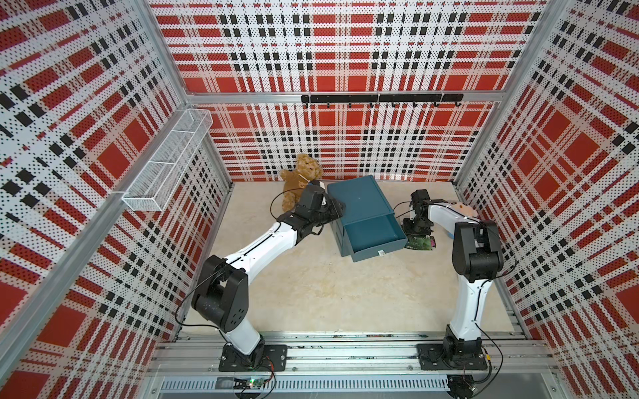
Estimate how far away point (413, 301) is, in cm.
87.4
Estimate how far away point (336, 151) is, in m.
1.156
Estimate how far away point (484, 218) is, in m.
1.086
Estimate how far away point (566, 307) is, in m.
0.706
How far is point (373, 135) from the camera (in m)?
1.093
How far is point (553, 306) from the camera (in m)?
0.746
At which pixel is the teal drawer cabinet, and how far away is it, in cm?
(368, 224), 81.1 cm
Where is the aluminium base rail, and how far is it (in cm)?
(383, 364), 74.1 cm
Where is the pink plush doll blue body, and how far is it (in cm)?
(468, 211), 104.3 cm
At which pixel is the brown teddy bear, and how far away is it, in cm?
(308, 169), 111.7 cm
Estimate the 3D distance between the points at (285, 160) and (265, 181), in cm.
17.5
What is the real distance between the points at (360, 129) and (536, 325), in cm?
95.1
